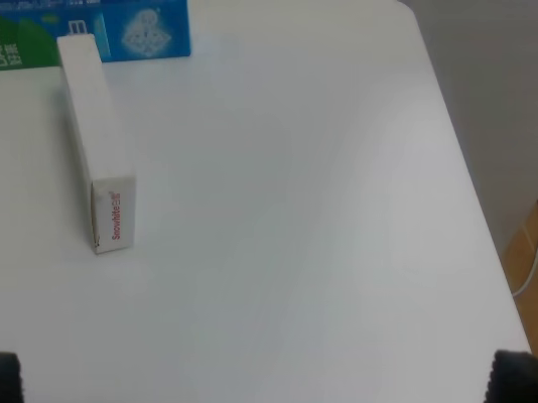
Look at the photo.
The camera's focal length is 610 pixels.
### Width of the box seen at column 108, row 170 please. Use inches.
1.2

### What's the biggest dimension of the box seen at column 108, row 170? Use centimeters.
16.5

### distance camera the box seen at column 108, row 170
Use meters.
0.387

